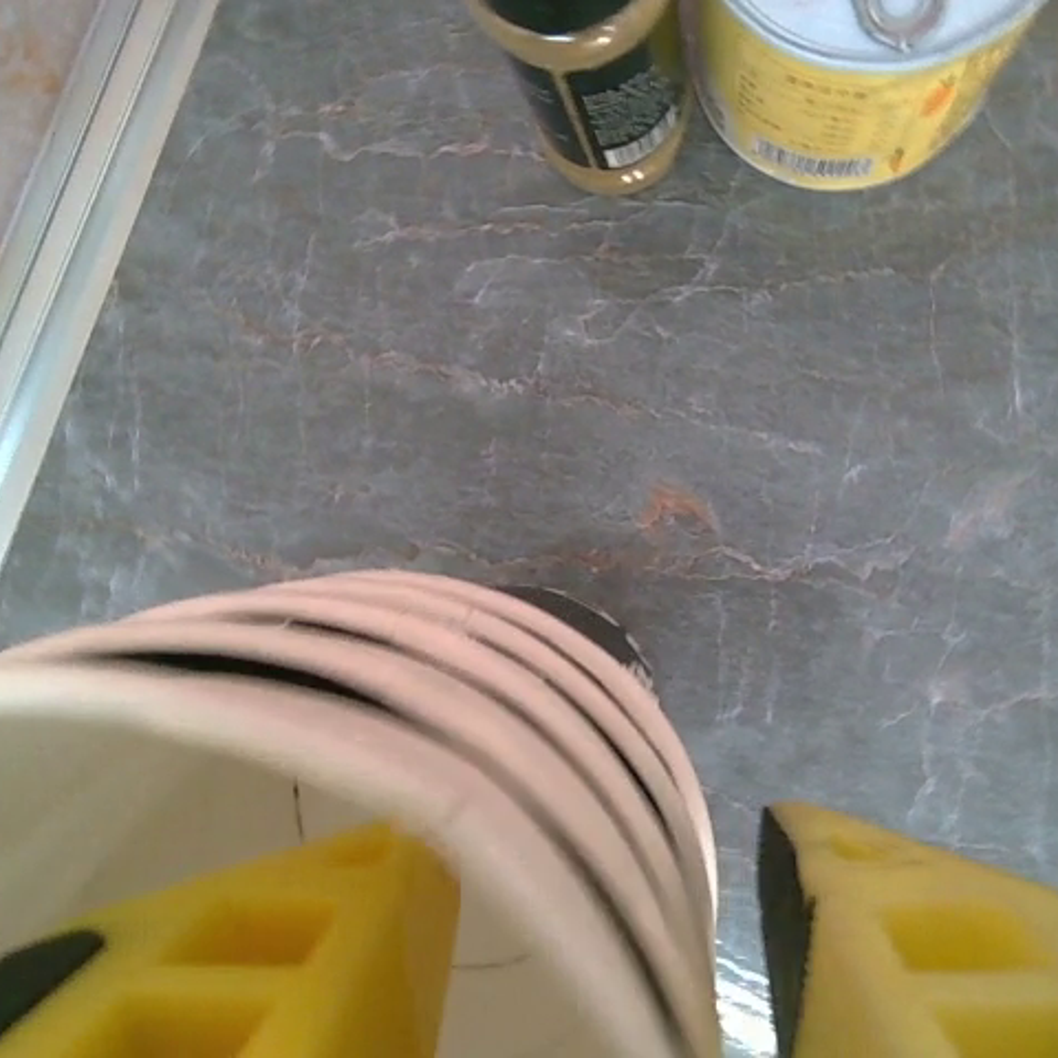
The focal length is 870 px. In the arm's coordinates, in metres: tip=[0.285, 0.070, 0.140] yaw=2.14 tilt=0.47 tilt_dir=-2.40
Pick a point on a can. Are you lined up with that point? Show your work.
Can: at (834, 93)
Where the gripper would land: (652, 671)
Error right in the image ≈ 0.040 m
Error up in the image ≈ 0.120 m
Image right, in the arm's axes = (cos(yaw), sin(yaw)) = (cos(2.14), sin(2.14)) = (-0.539, 0.842)
Image up, in the arm's axes = (-sin(yaw), cos(yaw)) = (-0.842, -0.539)
Move = error right × image right + error up × image up = 0.040 × (-0.539, 0.842) + 0.120 × (-0.842, -0.539) = (-0.123, -0.031) m
Goal = tip + move = (0.285, 0.070) + (-0.123, -0.031) = (0.162, 0.039) m
Distance to move = √((-0.123)² + (-0.031)²) = 0.127 m
Lined up (within 0.02 m)? 0.127 ≥ 0.02, so no
